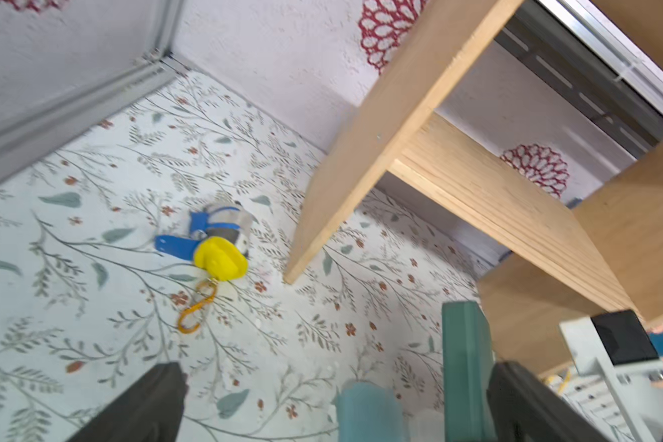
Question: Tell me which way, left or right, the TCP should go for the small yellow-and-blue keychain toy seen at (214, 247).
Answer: left

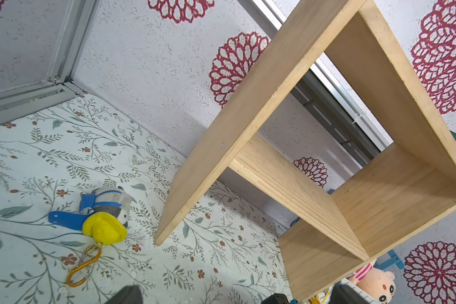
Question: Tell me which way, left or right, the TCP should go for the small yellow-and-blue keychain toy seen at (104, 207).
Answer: left

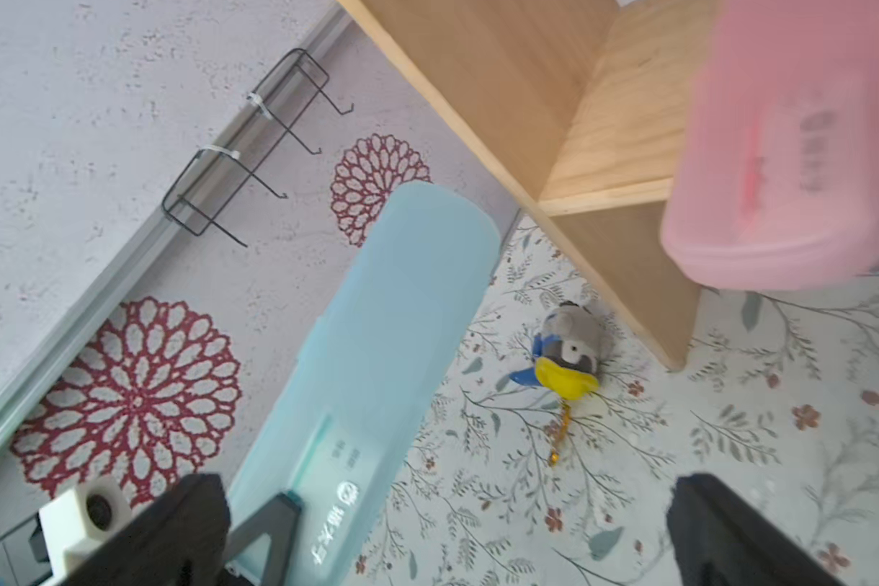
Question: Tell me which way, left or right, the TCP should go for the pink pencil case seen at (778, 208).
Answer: right

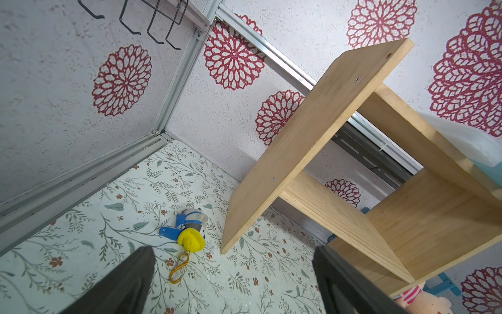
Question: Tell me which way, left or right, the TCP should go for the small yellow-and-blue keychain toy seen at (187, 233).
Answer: left

